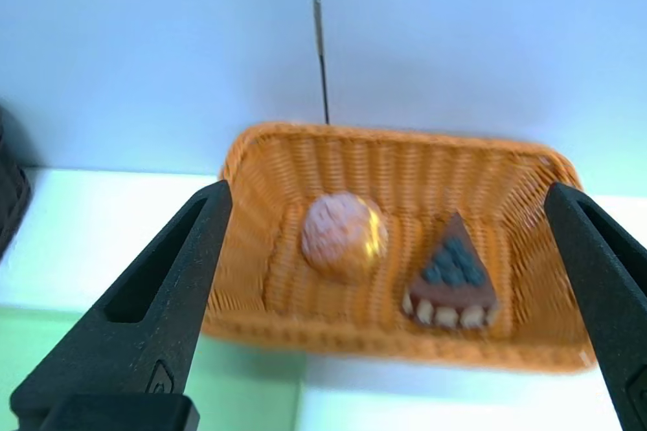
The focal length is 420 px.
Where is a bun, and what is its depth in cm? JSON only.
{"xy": [342, 235], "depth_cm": 34.0}
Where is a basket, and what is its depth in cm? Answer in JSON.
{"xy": [386, 166], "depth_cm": 39.8}
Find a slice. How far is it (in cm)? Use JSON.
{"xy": [453, 280], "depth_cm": 32.2}
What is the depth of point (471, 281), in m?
0.322
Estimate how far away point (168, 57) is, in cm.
34.5
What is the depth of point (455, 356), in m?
0.270
